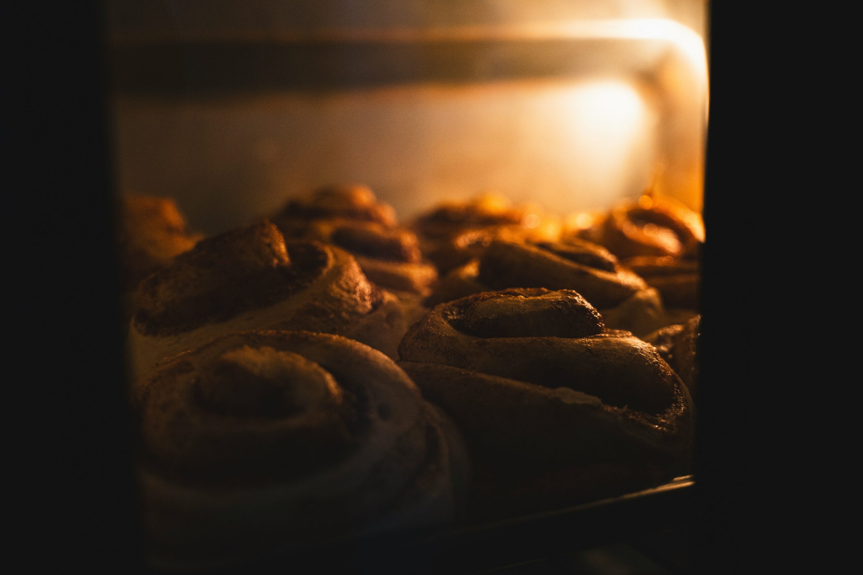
What's the physical length of the cinnamon roll seen at x=287, y=447? Report lengths in meters. Answer: 0.090 m
Guess how far the cinnamon roll seen at x=287, y=447 is from the lens. Report lengths in meters. Answer: 0.210 m
